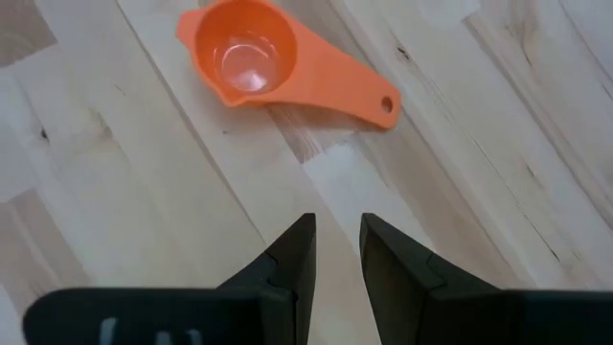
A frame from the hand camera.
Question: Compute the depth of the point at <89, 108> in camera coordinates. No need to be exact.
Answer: About 0.19 m.

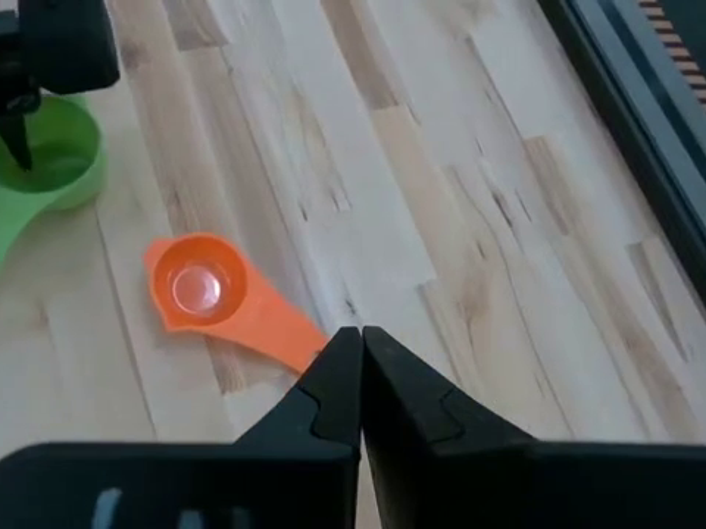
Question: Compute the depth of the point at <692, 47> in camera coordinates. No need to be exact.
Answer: About 1.98 m.

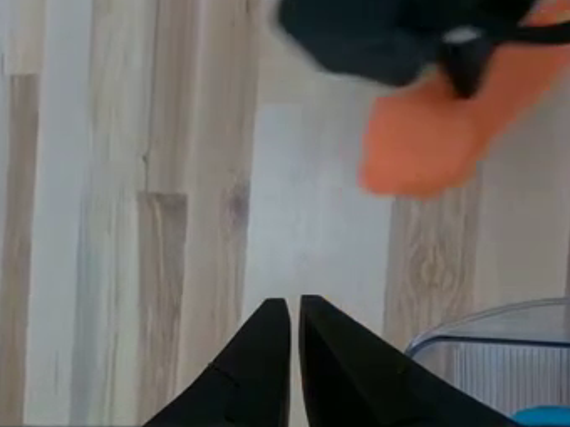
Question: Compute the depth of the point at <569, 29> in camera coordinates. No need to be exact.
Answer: About 0.20 m.

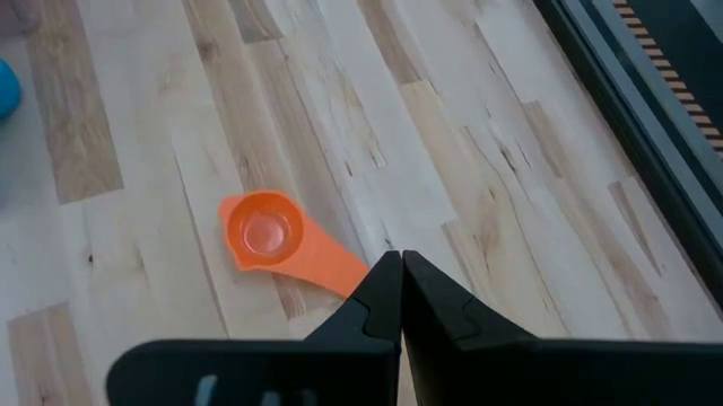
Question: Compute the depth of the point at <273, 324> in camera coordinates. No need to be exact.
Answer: About 0.28 m.

